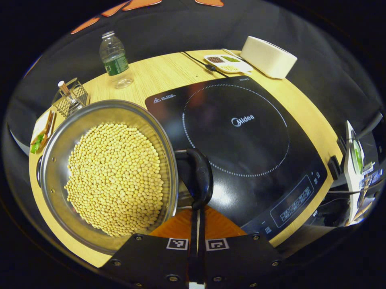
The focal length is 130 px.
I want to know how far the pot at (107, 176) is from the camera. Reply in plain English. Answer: About 158 mm from the camera.
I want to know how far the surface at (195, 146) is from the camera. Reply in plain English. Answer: About 174 mm from the camera.
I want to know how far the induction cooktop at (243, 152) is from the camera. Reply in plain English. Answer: About 171 mm from the camera.
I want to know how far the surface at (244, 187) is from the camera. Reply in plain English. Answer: About 148 mm from the camera.
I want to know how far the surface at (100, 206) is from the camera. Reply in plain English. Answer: About 134 mm from the camera.
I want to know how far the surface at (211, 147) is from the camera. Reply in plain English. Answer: About 174 mm from the camera.
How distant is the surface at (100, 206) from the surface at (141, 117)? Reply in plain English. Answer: I'd say 166 mm.
